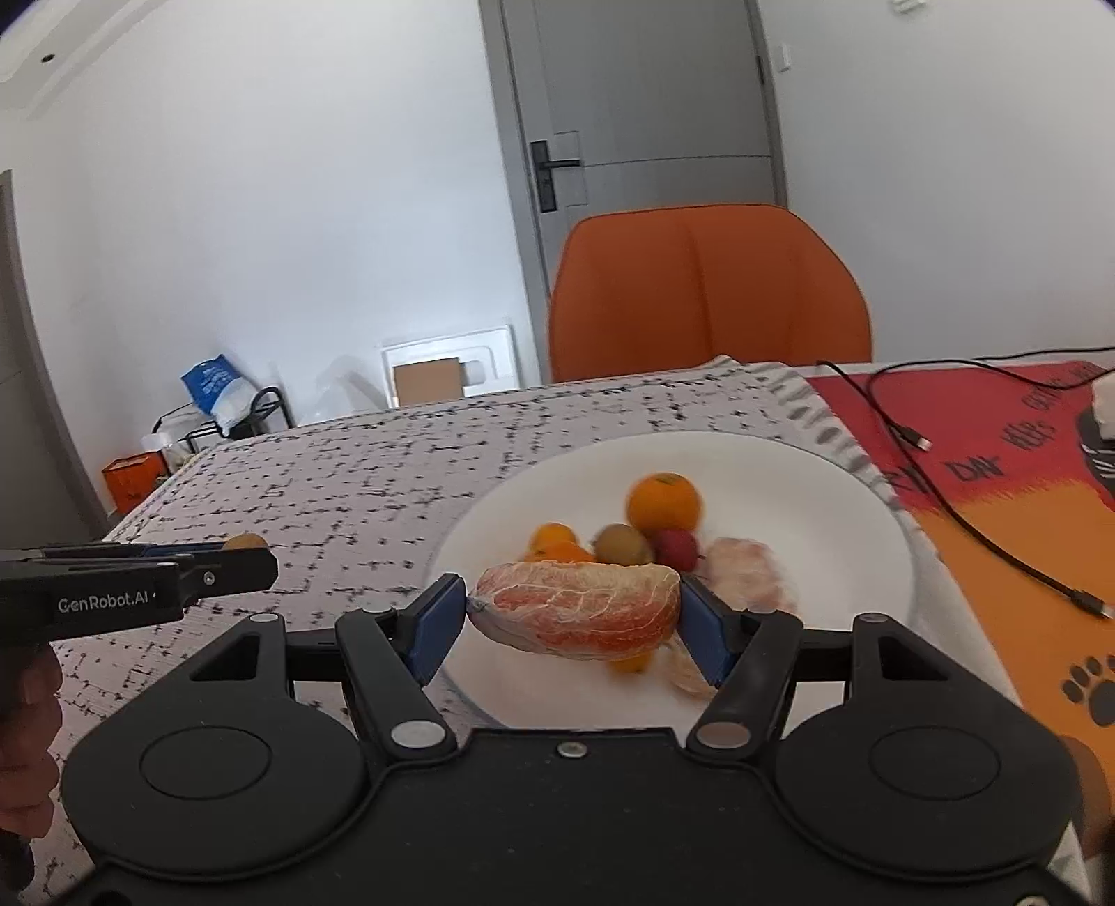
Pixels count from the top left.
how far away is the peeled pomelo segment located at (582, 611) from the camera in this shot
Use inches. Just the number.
4.8
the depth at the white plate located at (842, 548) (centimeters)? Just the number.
20.7
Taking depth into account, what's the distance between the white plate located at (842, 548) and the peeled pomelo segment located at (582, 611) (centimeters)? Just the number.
14.4
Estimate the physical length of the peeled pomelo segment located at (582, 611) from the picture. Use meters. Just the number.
0.053
